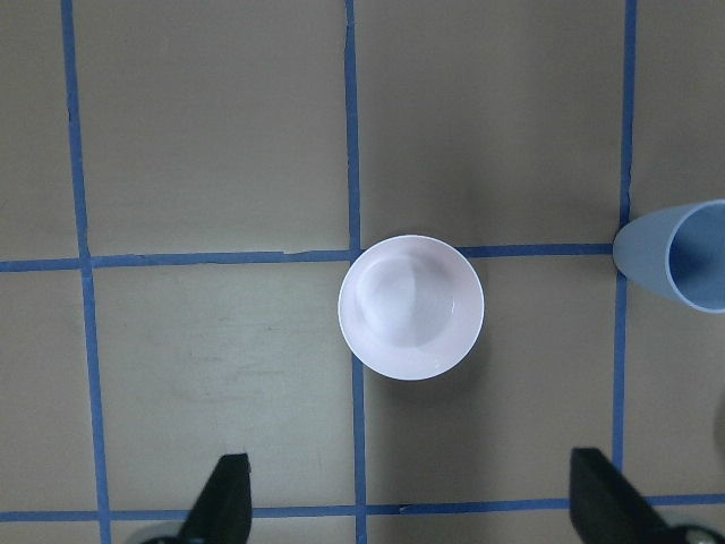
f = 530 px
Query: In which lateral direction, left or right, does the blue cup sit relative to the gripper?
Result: The blue cup? right.
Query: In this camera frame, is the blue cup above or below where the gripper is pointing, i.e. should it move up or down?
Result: Up, as the camera sees it.
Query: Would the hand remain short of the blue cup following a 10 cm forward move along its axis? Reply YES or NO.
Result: YES
